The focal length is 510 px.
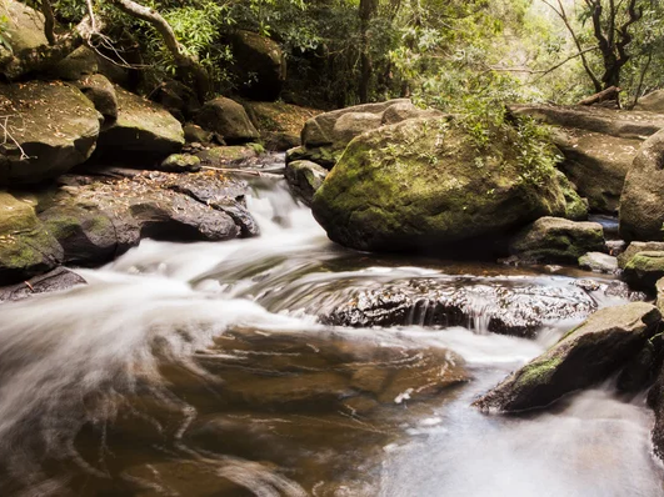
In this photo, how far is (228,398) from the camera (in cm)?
402

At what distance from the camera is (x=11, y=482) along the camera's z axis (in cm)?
310

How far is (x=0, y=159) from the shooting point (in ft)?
21.6

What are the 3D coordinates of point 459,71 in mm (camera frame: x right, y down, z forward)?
(1886, -2620, 7546)

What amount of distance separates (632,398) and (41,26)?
412 inches

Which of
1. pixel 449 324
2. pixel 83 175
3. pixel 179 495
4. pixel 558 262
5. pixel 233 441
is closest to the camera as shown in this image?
pixel 179 495

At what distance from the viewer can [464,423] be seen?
3.72 meters

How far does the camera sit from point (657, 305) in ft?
14.4

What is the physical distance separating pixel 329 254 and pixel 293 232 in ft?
6.01

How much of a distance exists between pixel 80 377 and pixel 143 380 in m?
0.62

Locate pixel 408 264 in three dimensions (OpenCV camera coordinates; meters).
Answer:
(1.04, 0.21, 6.93)

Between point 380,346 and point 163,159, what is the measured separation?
292 inches

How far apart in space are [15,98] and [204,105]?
6.14 m

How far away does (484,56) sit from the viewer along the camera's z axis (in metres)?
7.43

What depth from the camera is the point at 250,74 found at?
53.1 ft

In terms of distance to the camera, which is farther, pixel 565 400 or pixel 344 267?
pixel 344 267

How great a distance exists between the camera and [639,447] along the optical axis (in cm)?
340

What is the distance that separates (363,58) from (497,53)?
9.14m

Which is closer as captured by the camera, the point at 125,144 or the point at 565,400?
the point at 565,400

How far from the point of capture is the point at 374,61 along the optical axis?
1825 centimetres

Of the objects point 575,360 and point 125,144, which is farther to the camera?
point 125,144

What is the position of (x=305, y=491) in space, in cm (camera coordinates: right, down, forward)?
(-16, 144, 299)

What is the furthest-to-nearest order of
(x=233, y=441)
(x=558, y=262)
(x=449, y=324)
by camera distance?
(x=558, y=262)
(x=449, y=324)
(x=233, y=441)
